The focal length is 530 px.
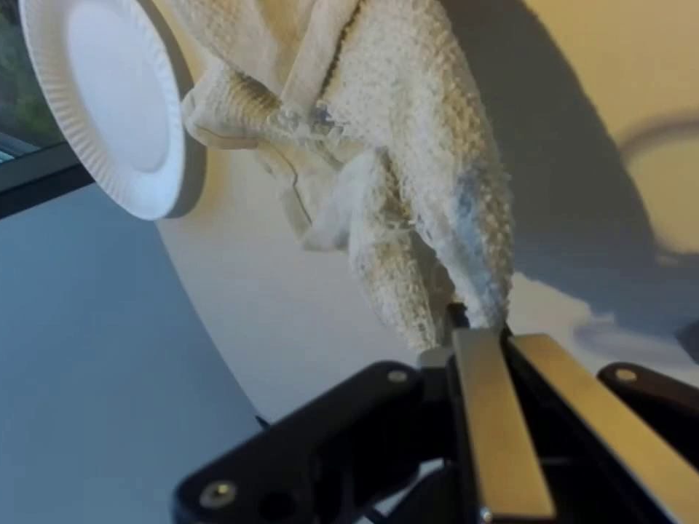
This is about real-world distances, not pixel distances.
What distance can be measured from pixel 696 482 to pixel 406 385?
54 millimetres

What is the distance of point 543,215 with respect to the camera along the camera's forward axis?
0.898ft

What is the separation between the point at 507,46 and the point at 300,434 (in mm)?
212

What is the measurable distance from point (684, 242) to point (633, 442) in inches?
7.13

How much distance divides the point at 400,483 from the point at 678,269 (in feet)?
0.629

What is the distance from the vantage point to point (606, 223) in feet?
0.832

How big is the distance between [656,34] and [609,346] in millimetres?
158

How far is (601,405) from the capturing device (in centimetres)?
9.9

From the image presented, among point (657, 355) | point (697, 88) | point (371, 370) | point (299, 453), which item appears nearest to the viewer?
point (299, 453)

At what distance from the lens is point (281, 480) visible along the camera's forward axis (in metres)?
0.085

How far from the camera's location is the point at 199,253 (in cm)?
56.9

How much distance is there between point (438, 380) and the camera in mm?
125

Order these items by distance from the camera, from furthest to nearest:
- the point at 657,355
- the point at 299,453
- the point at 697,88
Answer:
the point at 657,355, the point at 697,88, the point at 299,453

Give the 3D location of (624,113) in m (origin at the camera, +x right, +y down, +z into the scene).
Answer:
(0.117, -0.064, 0.223)

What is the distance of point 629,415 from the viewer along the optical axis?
9.5 cm

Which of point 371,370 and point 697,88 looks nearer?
point 371,370

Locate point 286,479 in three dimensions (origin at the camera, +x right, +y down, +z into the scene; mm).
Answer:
(-10, 35, 86)

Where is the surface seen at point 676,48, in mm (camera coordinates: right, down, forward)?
(126, -83, 201)

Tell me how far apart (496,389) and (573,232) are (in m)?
0.186

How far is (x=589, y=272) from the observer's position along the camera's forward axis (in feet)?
0.893

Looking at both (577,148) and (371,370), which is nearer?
(371,370)

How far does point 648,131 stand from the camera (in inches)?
8.70
